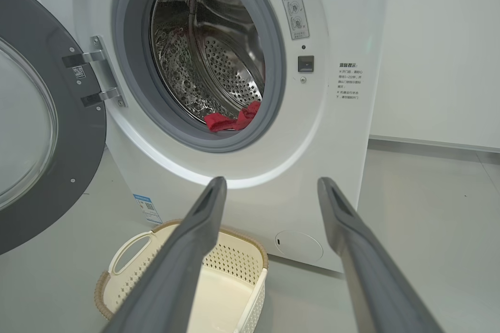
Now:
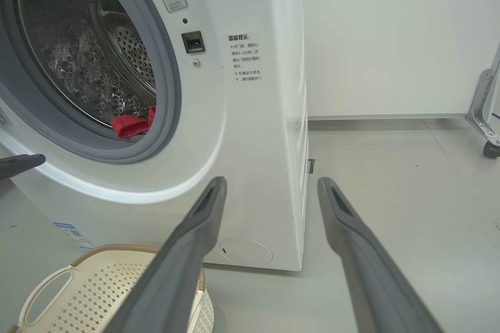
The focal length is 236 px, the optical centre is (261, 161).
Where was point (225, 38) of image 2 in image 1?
[335, 64]
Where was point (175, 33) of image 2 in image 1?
[293, 55]
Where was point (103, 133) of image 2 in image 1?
[196, 125]
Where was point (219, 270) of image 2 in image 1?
[268, 260]
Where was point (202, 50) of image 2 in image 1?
[311, 70]
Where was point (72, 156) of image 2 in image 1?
[169, 141]
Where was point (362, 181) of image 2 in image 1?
[408, 203]
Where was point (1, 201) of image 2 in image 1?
hidden
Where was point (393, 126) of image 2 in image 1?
[444, 154]
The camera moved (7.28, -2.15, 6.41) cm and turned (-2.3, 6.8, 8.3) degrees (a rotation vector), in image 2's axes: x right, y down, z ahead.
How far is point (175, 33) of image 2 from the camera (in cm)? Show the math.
Match in image 1: (293, 55)
Lens distortion: small
Corrected for the turn = (293, 55) rotated by (2.3, -6.8, -8.3) degrees = (249, 42)
Shift in x = 249 - 175 = 74 px
Pixels from centre = 249 - 261 = -12 px
Depth = (focal length · move right - pixels from centre · move ahead) / shift = (236 · 7.28 - (-12) · 6.41) / 74 = (1718.08 - (-76.92)) / 74 = 1795 / 74 = 24.3 cm
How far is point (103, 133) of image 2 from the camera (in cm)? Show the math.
Match in image 1: (196, 125)
Lens distortion: small
Corrected for the turn = (196, 125) rotated by (2.3, -6.8, -8.3) degrees = (159, 126)
Shift in x = 159 - 103 = 56 px
Pixels from centre = 159 - 261 = -102 px
Depth = (focal length · move right - pixels from centre · move ahead) / shift = (236 · 7.28 - (-102) · 6.41) / 56 = (1718.08 - (-653.82)) / 56 = 2371.9 / 56 = 42.4 cm
